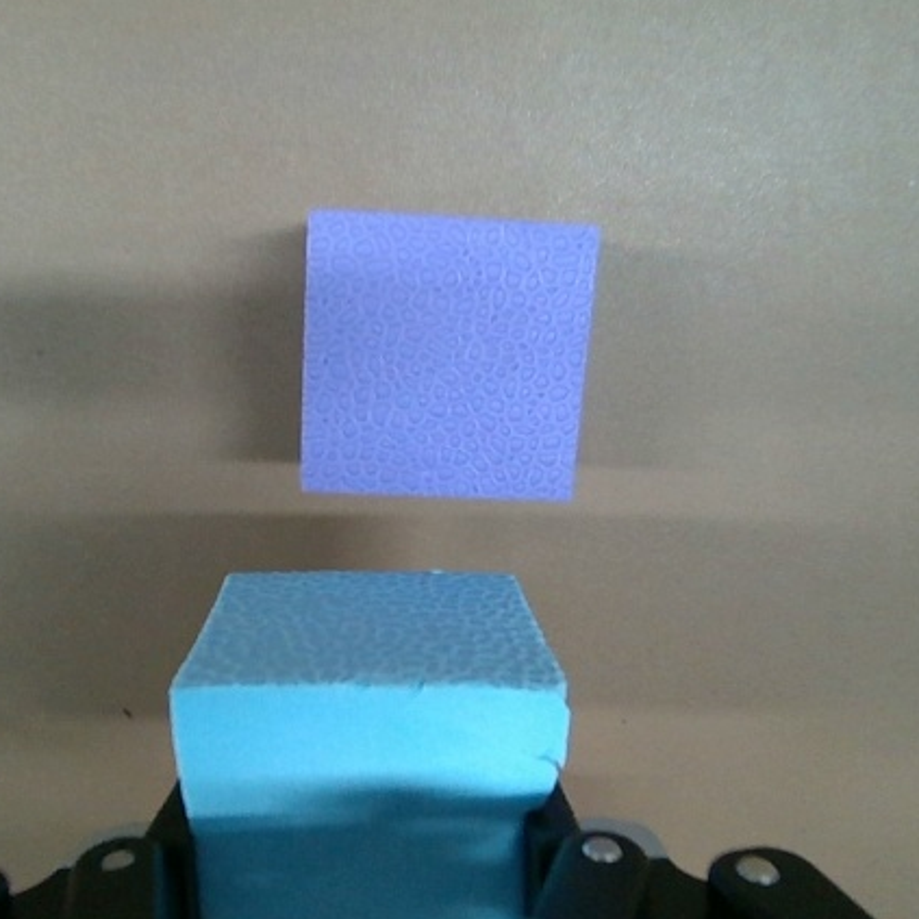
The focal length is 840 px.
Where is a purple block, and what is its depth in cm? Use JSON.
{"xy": [448, 355], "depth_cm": 17.4}
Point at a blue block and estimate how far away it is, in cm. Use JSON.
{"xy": [372, 700], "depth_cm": 11.9}
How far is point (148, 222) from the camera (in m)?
0.22
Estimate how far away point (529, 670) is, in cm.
12.6
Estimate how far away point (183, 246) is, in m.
0.22
